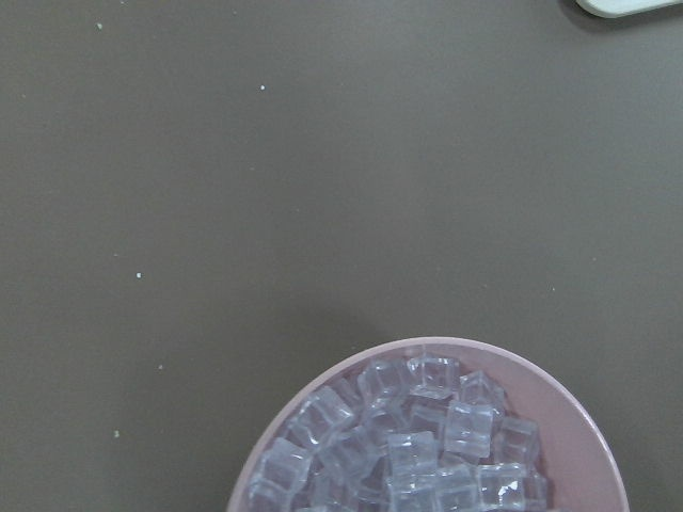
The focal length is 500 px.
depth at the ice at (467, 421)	0.279m
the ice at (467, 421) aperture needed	0.024m
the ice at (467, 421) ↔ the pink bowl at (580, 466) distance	0.069m
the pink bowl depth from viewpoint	0.281m
